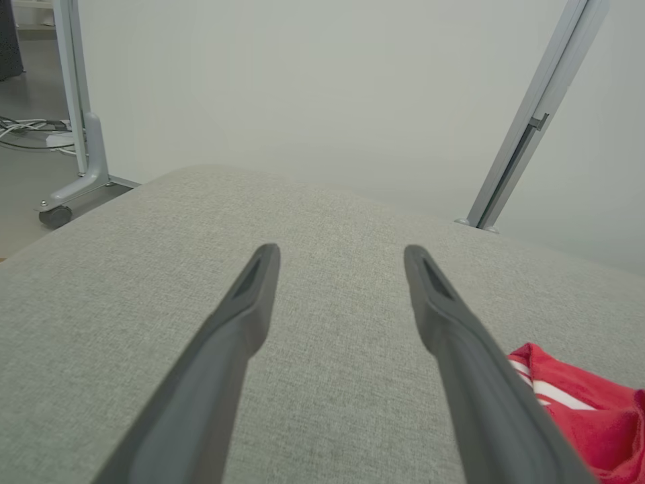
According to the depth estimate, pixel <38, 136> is 1364 mm from the camera.
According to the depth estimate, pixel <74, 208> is 984 mm from the camera.
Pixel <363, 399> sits 205 mm from the camera.
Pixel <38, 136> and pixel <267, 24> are 1225 mm apart.
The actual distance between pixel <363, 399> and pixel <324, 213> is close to 242 mm.
